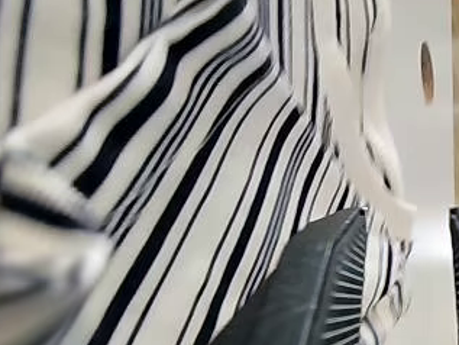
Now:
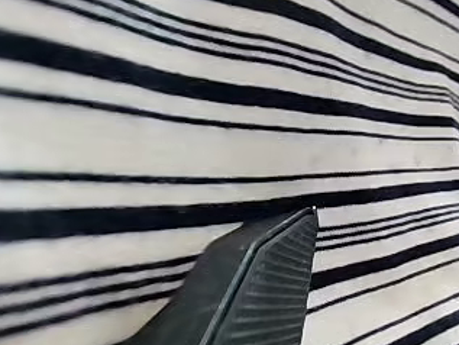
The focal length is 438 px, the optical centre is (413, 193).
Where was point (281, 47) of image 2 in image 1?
moved
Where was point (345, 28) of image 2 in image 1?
moved
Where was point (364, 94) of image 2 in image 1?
moved
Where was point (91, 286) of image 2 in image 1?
moved
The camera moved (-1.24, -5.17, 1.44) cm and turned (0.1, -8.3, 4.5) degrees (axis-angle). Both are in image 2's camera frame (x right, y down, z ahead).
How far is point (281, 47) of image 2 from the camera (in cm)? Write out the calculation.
Same point in image 1: it moved, so can't triangulate
Estimated depth ~ 11.2 cm
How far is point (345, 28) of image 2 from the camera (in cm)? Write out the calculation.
Same point in image 1: it moved, so can't triangulate
Estimated depth ~ 13.6 cm
